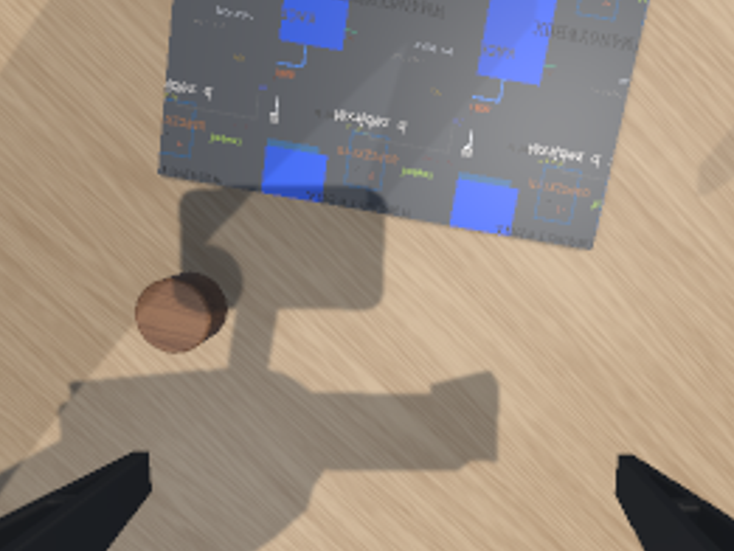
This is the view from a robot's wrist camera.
Q: What's the camera's distance to the spot at (724, 394)? Measure in inches.
A: 10.1
Q: Has the cylinder at (181, 313) got more than 23 inches of space between it and the camera? Yes or no?
A: No
Q: Could you estimate how far the spot at (23, 54) is from the camera? Measure in inches.
A: 10.7
Q: How far is the spot at (18, 386) from where the picture was taken? Measure in inches.
A: 11.4
Q: closer one? the spot at (507, 144) / the spot at (395, 527)
A: spot at (507, 144)
Q: What is the distance between the camera and the spot at (116, 271)? Measure in inches.
A: 11.0
Q: What depth would a depth sensor at the camera report for the spot at (369, 364)? Measure in inches.
A: 10.7
